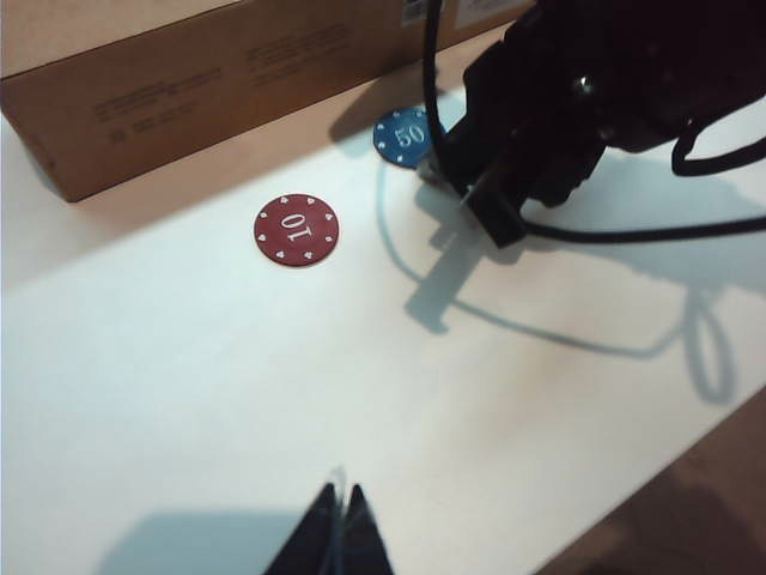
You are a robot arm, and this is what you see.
For someone behind the camera facing the same way, is the box at pixel 113,101 on their right-hand side?
no
If this image were a map with north pointing down, which of the red chip at pixel 296,228 or the blue chip at pixel 400,132 would lie further north?
the red chip
Using screen coordinates where y increases downward, is the dy needed to move a cursor from the red chip at pixel 296,228 to the blue chip at pixel 400,132 negative or positive?
negative
